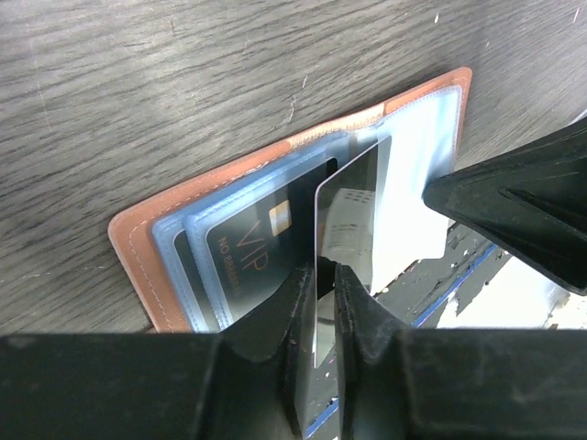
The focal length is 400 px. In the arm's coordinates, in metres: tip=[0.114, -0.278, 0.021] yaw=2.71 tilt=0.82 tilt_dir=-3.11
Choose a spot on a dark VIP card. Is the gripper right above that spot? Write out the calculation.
Dark VIP card: pixel (261, 242)
Going straight down, the gripper lands at: (298, 256)
Error right in the picture: about -0.020 m
Error up in the picture: about 0.019 m
Picture right, in the arm's axes = (cos(yaw), sin(yaw)) = (cos(2.71), sin(2.71)) = (-0.908, 0.418)
Picture up, in the arm's axes = (-sin(yaw), cos(yaw)) = (-0.418, -0.908)
Move = error right * picture right + error up * picture up = -0.020 * (-0.908, 0.418) + 0.019 * (-0.418, -0.908) = (0.010, -0.026) m
Target = tip + move = (0.114, -0.278) + (0.010, -0.026) = (0.124, -0.304) m
Distance to move = sqrt(0.010^2 + (-0.026)^2) = 0.028 m
Lined up (within 0.02 m)? 0.028 >= 0.02, so no
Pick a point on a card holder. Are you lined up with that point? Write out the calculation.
Card holder: pixel (132, 234)
Going straight down, the gripper lands at: (298, 256)
Error right in the picture: about -0.056 m
Error up in the picture: about 0.036 m
Picture right, in the arm's axes = (cos(yaw), sin(yaw)) = (cos(2.71), sin(2.71)) = (-0.908, 0.418)
Picture up, in the arm's axes = (-sin(yaw), cos(yaw)) = (-0.418, -0.908)
Move = error right * picture right + error up * picture up = -0.056 * (-0.908, 0.418) + 0.036 * (-0.418, -0.908) = (0.036, -0.056) m
Target = tip + move = (0.114, -0.278) + (0.036, -0.056) = (0.150, -0.334) m
Distance to move = sqrt(0.036^2 + (-0.056)^2) = 0.067 m
Lined up (within 0.02 m)? 0.067 >= 0.02, so no
